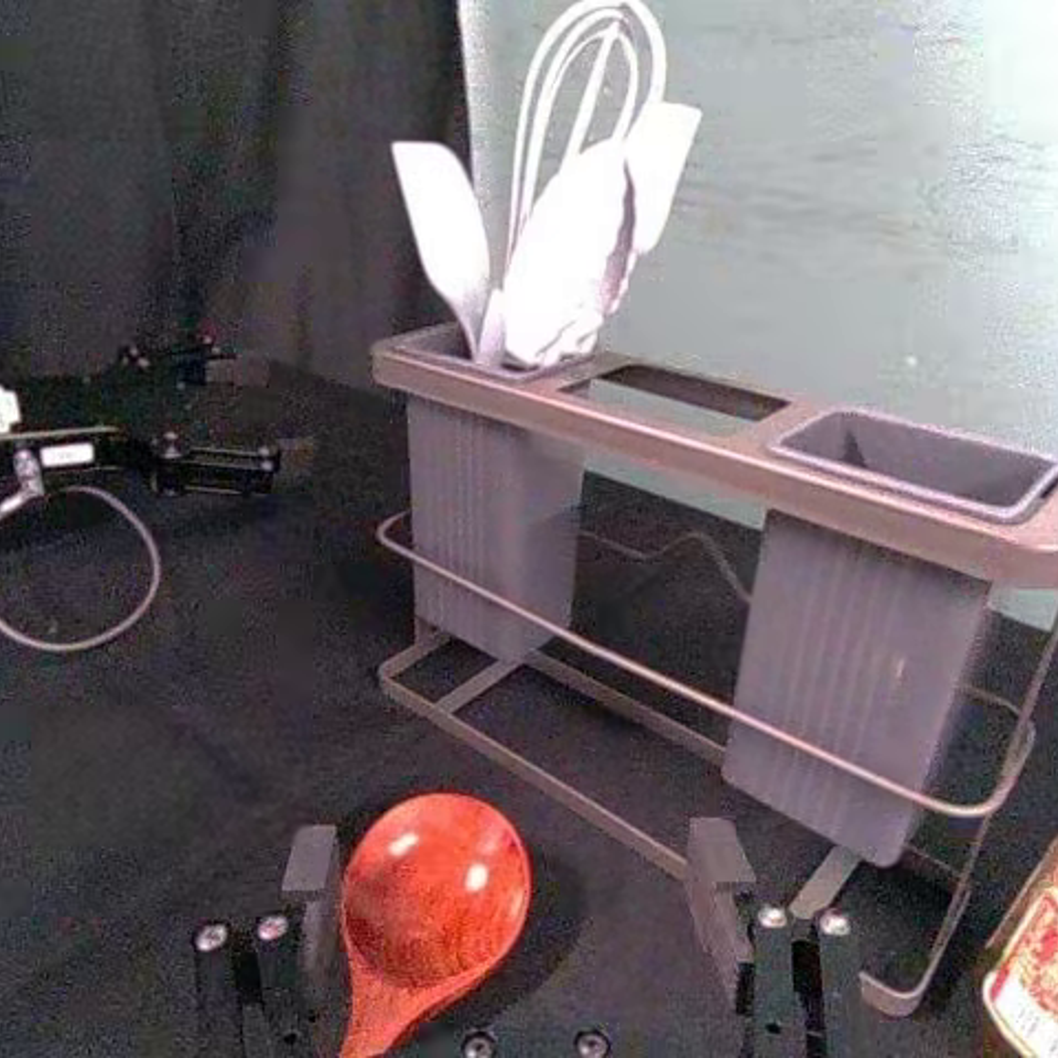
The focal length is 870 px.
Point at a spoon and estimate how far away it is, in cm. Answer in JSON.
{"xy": [437, 891], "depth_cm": 28.6}
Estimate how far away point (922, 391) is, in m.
0.733
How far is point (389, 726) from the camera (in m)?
0.381
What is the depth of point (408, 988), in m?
0.254
